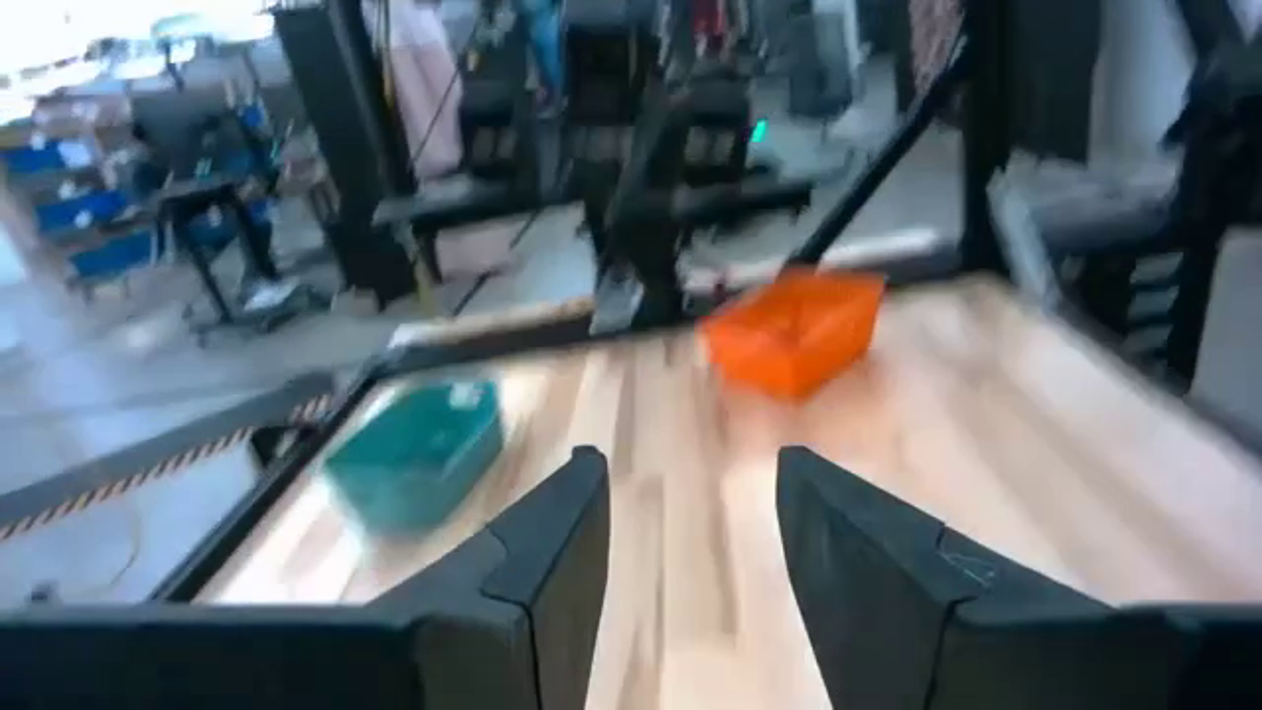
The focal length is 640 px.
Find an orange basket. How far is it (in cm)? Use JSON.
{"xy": [791, 354], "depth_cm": 51.8}
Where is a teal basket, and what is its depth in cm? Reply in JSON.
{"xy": [401, 454], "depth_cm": 58.5}
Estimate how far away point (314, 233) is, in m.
5.07
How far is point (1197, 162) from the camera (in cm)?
63.8
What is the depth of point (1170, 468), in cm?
39.2
